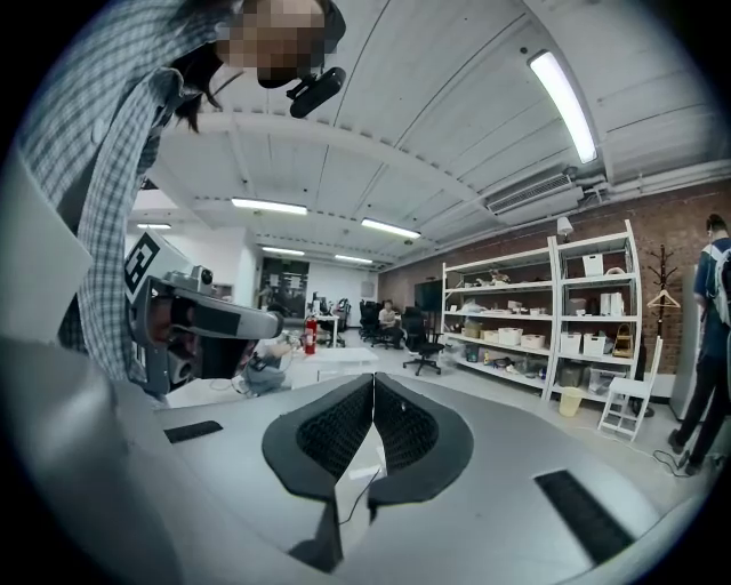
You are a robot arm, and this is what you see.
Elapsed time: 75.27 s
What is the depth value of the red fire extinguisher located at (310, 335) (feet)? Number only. 6.3
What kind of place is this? It is a large indoor workspace with office chairs, shelving and a brick wall.
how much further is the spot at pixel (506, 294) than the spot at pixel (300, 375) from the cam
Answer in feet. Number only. 3.0
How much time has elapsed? 75.27 s
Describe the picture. A fisheye view past dark gripper jaws shows a person in a checked shirt close by on the left, with shelves, chairs and other people in a bright workspace behind.
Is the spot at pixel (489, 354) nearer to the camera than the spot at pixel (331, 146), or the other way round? spot at pixel (331, 146)
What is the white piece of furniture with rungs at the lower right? It looks like a white chair with a tall back and crossbars between its legs.
